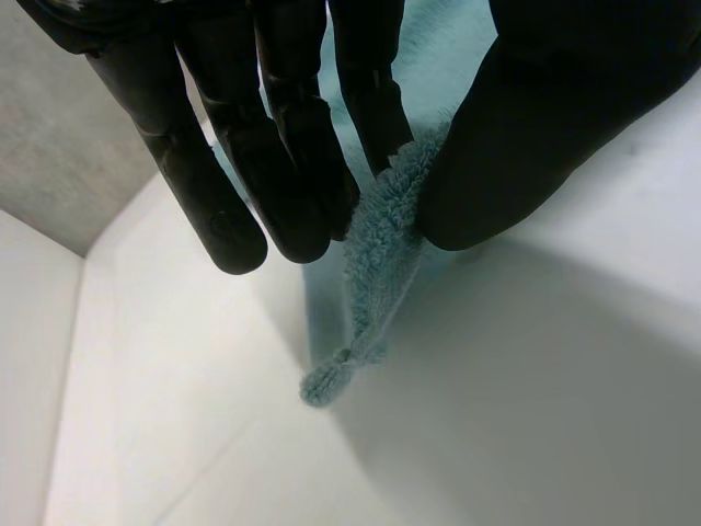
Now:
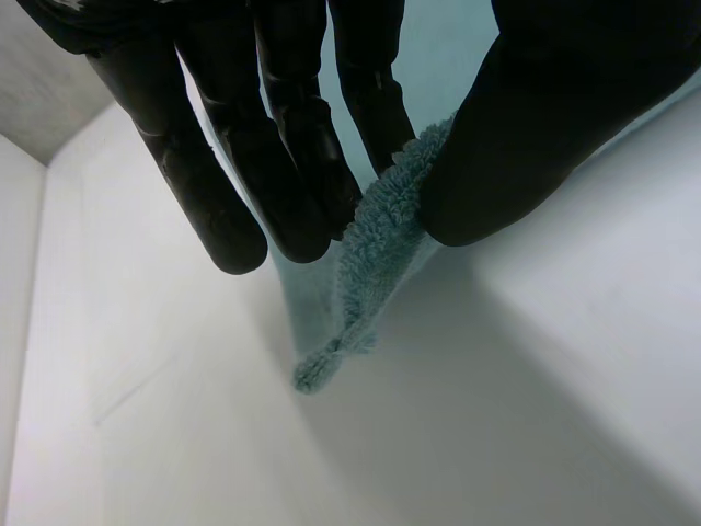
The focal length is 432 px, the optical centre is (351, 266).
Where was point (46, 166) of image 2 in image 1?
[84, 257]
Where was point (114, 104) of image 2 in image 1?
[146, 187]
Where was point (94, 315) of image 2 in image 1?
[126, 406]
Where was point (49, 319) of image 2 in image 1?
[80, 418]
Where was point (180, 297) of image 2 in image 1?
[223, 370]
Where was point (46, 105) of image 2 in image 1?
[82, 198]
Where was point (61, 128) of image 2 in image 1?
[97, 218]
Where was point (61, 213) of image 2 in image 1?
[96, 299]
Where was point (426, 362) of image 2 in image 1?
[635, 416]
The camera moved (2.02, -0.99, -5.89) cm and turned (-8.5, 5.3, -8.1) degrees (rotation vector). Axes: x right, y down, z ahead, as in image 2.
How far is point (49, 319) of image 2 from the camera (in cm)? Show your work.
In image 1: (80, 418)
Lens distortion: small
Corrected for the turn = (80, 418) rotated by (8.5, -5.3, 8.1) degrees = (16, 314)
Parallax in x = 16 - 49 = -33 px
Pixels from centre = 16 - 351 = -335 px
Depth = (focal length * move right - pixels from centre * move ahead) / parallax = (432 * 2.02 - (-335) * (-5.89)) / (-33) = (872.64 - 1973.15) / (-33) = -1100.51 / (-33) = 33.3 cm
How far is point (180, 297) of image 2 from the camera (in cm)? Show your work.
In image 1: (223, 370)
Lens distortion: small
Corrected for the turn = (223, 370) rotated by (8.5, -5.3, 8.1) degrees = (172, 285)
Parallax in y = 285 - 297 = -12 px
Pixels from centre = 285 - 266 = 19 px
Depth = (focal length * move down - pixels from centre * move ahead) / parallax = (432 * (-0.99) - 19 * (-5.89)) / (-12) = (-427.68 - (-111.91)) / (-12) = -315.77 / (-12) = 26.3 cm
